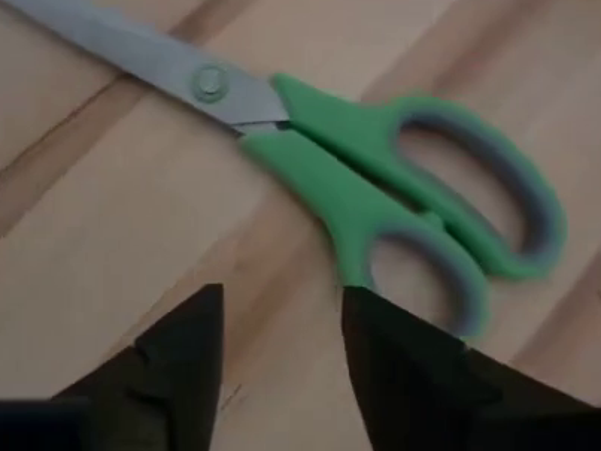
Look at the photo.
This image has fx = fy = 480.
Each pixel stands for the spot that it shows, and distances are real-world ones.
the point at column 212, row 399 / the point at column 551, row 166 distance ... 14 centimetres
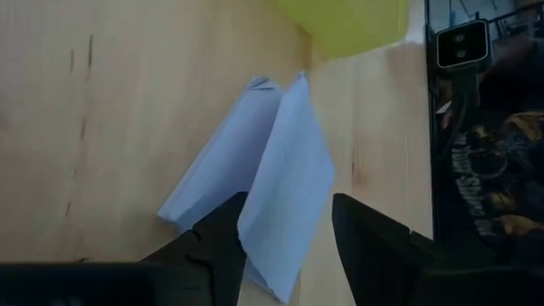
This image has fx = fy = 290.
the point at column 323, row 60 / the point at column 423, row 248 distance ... 14 centimetres
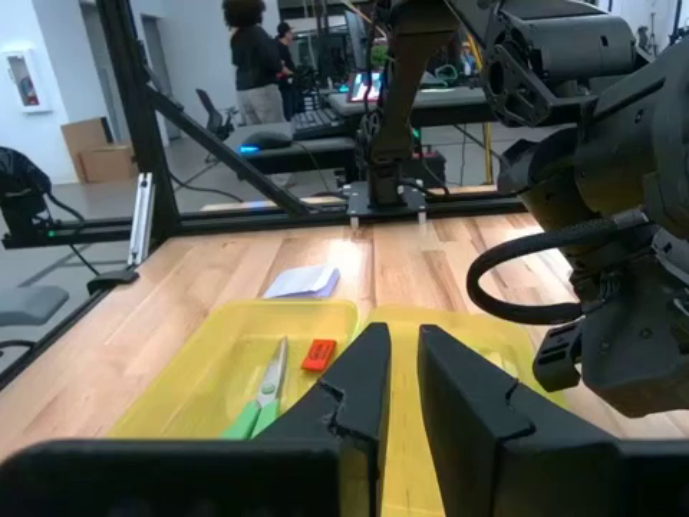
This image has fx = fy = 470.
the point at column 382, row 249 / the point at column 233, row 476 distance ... 62 centimetres
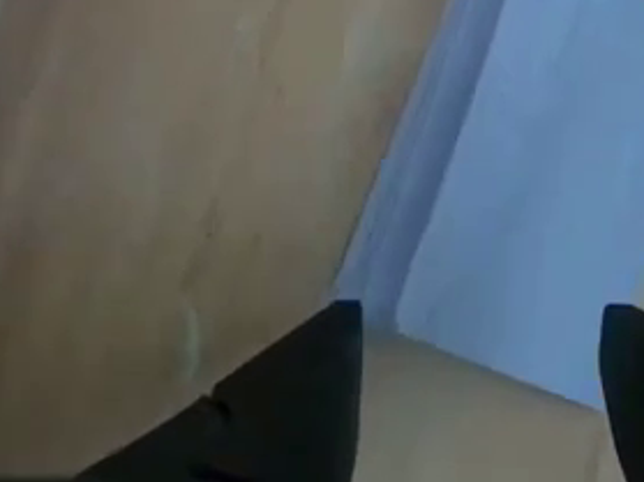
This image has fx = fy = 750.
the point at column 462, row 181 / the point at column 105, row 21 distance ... 6 centimetres
